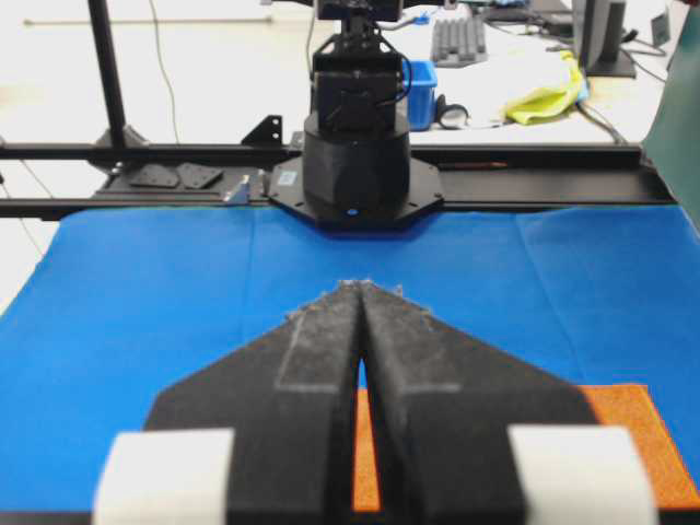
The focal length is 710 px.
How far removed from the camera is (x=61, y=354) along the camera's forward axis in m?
0.597

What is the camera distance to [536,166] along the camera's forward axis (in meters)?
0.901

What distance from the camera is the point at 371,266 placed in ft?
2.343

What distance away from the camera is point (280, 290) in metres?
0.677

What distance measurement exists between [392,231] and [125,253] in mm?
280

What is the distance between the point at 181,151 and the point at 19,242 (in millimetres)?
222

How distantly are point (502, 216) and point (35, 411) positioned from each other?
20.36 inches

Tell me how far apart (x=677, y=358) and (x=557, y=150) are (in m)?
0.371

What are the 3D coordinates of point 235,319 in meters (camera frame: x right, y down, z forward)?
(-0.099, 0.043, 0.641)

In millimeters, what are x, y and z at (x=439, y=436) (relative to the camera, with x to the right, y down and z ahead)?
(10, 18, 79)

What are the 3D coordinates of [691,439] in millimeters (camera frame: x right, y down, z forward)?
(259, 125, 531)

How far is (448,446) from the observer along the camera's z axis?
0.077m

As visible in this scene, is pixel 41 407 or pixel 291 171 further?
pixel 291 171

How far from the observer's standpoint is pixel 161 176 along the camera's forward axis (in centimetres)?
87.1

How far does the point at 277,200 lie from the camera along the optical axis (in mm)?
780

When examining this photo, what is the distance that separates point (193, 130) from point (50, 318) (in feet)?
1.818

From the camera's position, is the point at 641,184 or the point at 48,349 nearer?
the point at 48,349

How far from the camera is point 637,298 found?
0.670m

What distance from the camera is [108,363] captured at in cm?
58.9

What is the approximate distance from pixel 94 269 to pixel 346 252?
25.3cm
